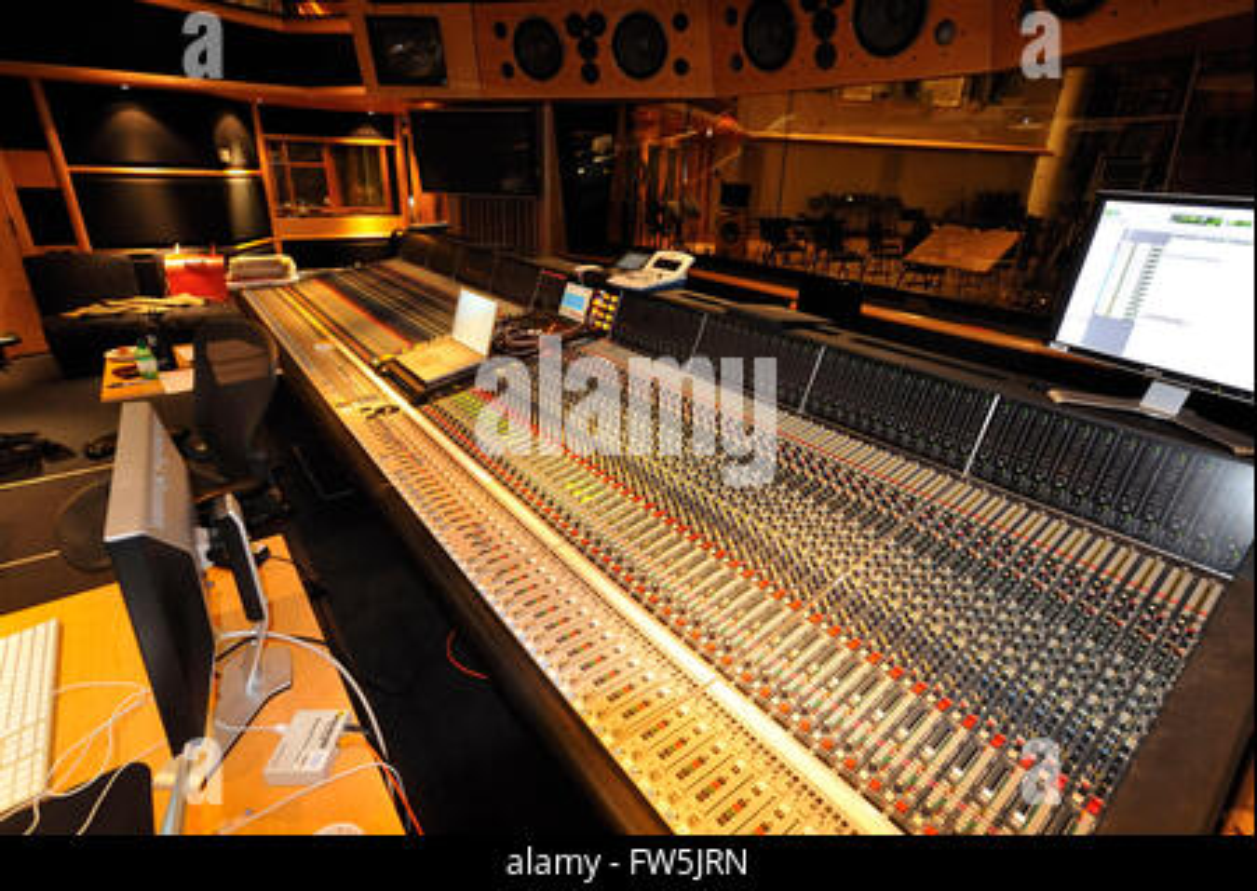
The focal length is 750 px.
Q1. How far does the camera sit from the computer monitor located at (177, 590) in millimetres? Digits only.
A1. 874

Q2. How far does the camera sit from the surface at (769, 459) in millimetres? Digits only.
A2. 1255

Q3. How far does the camera sit from the surface at (149, 607) in millimetres? Digits only.
A3. 812

Q4. How far does the camera sit from the surface at (1143, 621) in millimetres? Digits only.
A4. 873

